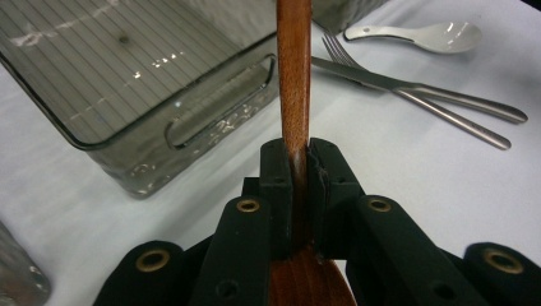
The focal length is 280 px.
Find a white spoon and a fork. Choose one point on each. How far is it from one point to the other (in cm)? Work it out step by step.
White spoon: pixel (428, 36), depth ≈ 28.3 cm
Fork: pixel (434, 112), depth ≈ 24.7 cm
Offset in the image plane ≈ 8.5 cm
Depth offset = 28.3 − 24.7 = 3.6 cm
Distance = √(offset in the image plane² + depth offset²) = √(8.5² + 3.6²) = 9.2 cm
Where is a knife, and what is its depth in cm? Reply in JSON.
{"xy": [407, 86], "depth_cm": 24.8}
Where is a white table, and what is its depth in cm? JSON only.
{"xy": [414, 185], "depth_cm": 21.5}
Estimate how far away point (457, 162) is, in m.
0.230
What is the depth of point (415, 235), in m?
0.060
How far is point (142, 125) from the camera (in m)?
0.124
